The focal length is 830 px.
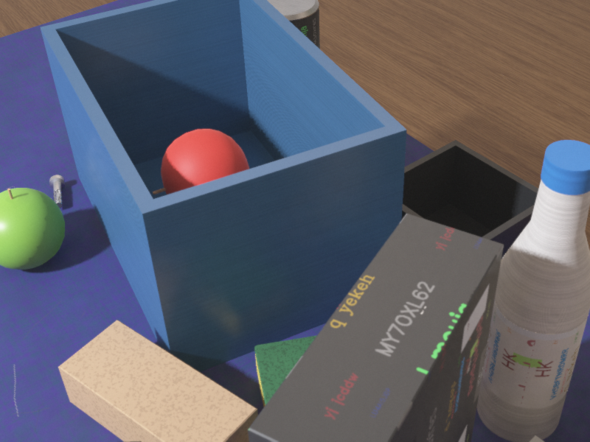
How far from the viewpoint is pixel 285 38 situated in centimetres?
72.9

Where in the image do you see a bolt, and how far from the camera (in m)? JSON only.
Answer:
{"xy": [57, 186], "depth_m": 0.829}

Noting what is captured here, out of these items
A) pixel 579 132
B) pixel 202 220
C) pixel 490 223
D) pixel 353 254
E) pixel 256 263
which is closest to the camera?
pixel 202 220

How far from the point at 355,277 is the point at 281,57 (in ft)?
0.720

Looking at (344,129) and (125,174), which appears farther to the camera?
(344,129)

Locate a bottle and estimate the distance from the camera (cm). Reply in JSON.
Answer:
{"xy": [540, 304], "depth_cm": 50.5}

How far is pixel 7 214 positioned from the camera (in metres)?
0.711

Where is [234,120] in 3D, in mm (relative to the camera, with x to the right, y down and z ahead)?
(-64, -108, 890)

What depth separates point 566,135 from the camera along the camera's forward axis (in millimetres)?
2192

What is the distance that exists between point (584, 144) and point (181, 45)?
45.2 centimetres

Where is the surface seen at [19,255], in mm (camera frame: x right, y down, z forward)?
(-238, 30, 717)

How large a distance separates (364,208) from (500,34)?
2.161 metres

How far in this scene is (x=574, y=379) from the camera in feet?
2.082

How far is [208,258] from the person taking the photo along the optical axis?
58.8 centimetres

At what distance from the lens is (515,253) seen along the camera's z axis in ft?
1.688

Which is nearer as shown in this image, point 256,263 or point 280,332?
point 256,263

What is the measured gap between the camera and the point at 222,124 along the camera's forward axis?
0.886 meters

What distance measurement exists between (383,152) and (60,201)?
36.1 cm

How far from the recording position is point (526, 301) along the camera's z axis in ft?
1.670
